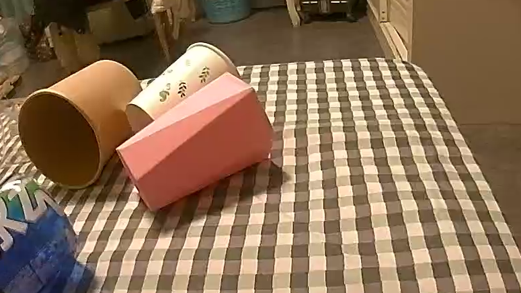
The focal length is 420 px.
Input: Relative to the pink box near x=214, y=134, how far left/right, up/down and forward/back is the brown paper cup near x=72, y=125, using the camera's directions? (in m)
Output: 0.147 to the left; 0.021 up; 0.070 forward
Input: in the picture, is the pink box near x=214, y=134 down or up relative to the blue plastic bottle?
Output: up
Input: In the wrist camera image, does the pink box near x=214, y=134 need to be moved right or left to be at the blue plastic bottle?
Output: left
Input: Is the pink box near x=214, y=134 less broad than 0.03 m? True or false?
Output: false
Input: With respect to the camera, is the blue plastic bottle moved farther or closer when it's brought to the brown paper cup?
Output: farther
